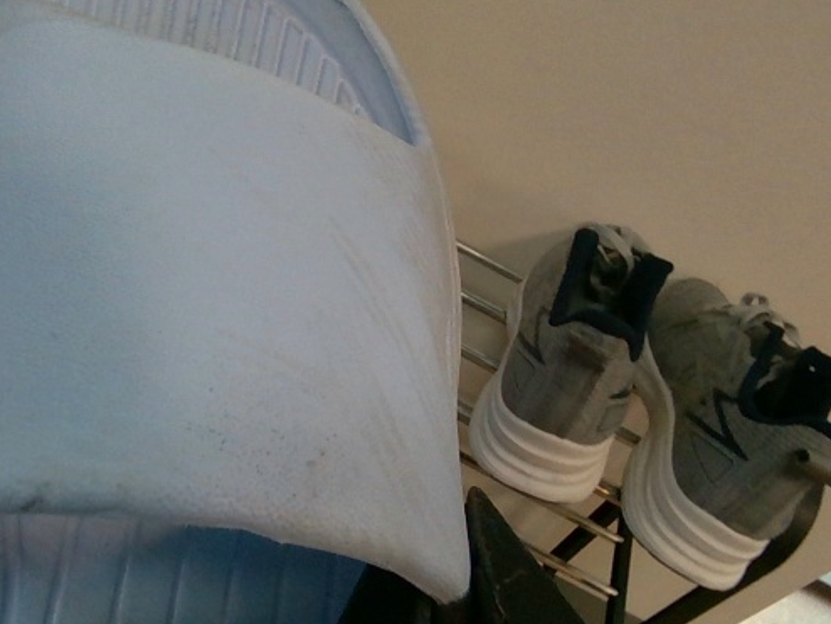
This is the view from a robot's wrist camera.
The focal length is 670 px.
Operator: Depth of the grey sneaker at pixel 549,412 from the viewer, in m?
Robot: 0.351m
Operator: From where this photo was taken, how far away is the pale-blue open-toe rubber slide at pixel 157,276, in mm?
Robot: 68mm
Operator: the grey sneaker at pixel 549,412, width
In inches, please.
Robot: 2.8in
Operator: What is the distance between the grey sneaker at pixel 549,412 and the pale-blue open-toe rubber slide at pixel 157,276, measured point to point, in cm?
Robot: 30.5cm
